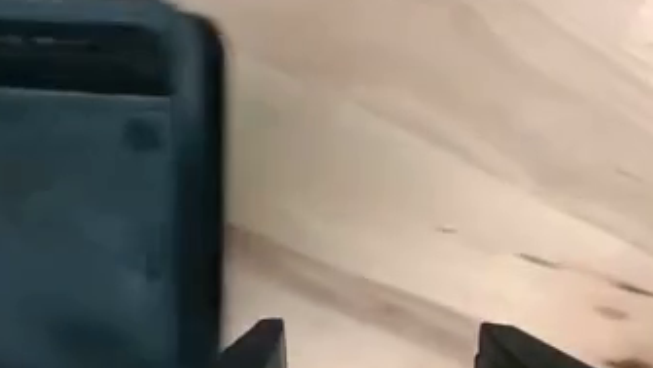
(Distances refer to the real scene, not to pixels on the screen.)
Between the spot at pixel (579, 8) and the spot at pixel (556, 96), the distance is 24 mm.
The direct distance between the spot at pixel (158, 228) and the spot at pixel (153, 328) works out to 30 mm.
Going straight from the spot at pixel (427, 326) to the spot at pixel (219, 20) covers 107 mm.
Looking through the camera, the spot at pixel (271, 302) is about 187 mm away.
Along the camera's viewing axis, the spot at pixel (158, 228) is 180 mm out.
The spot at pixel (153, 328) has a depth from the camera of 183 mm.
The range from the camera to the spot at pixel (427, 326) is 190 mm.
